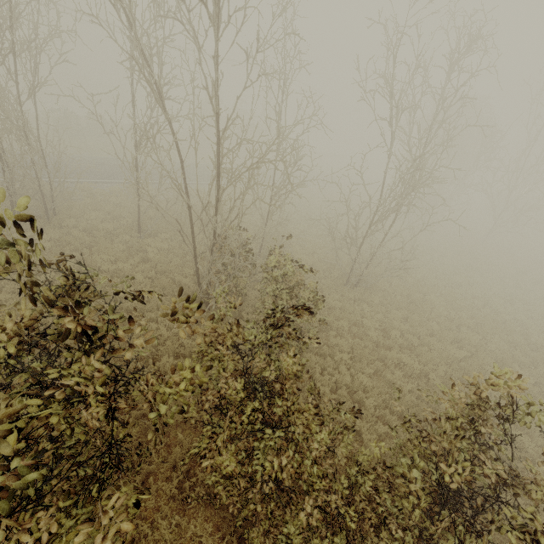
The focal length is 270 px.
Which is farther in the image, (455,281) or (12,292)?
(455,281)

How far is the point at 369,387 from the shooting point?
9.26 m

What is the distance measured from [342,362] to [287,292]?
378 cm

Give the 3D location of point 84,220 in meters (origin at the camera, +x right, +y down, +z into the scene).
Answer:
(-9.79, -2.69, 14.21)

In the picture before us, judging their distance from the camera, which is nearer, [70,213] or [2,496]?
[2,496]

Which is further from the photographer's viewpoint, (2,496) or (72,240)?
(72,240)

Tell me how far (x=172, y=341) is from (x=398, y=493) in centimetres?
711

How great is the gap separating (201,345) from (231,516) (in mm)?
4034

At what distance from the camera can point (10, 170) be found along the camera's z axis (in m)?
11.9

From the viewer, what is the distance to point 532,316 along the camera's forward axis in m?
16.1

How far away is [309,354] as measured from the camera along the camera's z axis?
9172 mm

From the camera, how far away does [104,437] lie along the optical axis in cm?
602

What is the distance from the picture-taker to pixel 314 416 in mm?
3447

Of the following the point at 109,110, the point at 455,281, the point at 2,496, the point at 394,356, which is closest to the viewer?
the point at 2,496

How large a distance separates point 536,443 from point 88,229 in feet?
64.5

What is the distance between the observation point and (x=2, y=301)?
8.66 m

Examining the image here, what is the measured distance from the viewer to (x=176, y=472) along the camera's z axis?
6.06 meters

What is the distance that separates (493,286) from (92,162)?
3151cm

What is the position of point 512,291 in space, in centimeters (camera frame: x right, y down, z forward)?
(1607, 128, 1814)

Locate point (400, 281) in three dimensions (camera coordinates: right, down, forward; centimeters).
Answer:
(770, 58, 1627)

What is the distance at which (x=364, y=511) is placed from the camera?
4203mm

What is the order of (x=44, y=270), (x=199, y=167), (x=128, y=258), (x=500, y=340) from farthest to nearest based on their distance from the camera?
(x=199, y=167) → (x=500, y=340) → (x=128, y=258) → (x=44, y=270)
